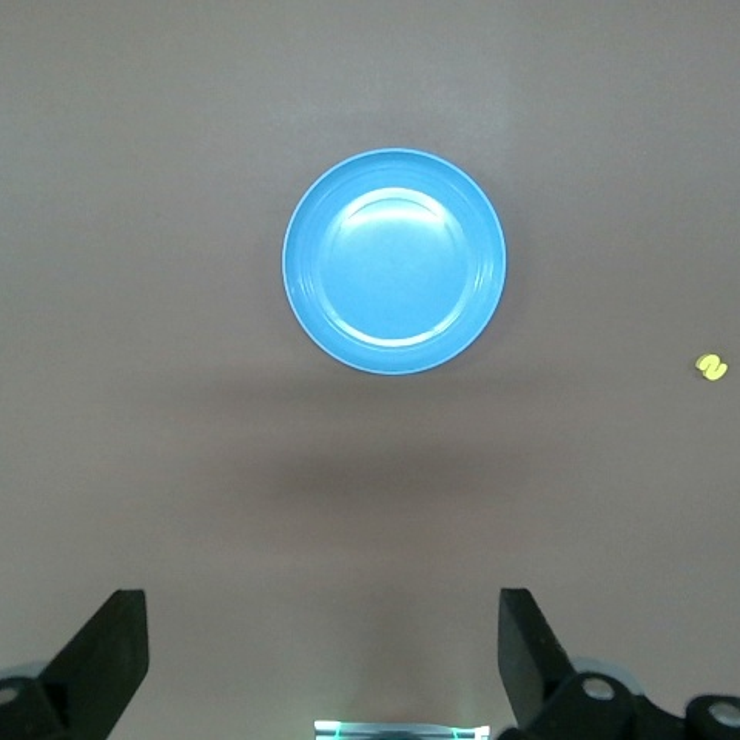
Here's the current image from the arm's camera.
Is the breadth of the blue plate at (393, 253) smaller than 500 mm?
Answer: yes
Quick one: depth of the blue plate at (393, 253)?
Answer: About 544 mm from the camera.
